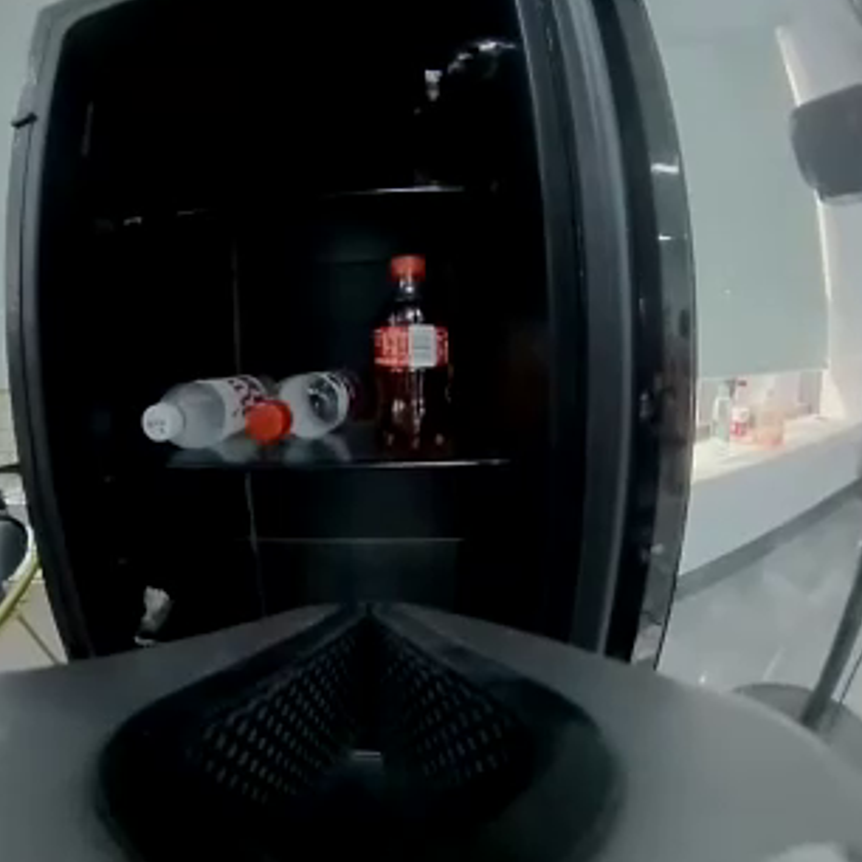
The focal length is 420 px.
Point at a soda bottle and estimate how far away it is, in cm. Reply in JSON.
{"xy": [409, 345], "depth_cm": 33.8}
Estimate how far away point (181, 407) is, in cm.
36.1
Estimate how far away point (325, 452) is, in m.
0.334
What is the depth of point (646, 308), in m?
0.156
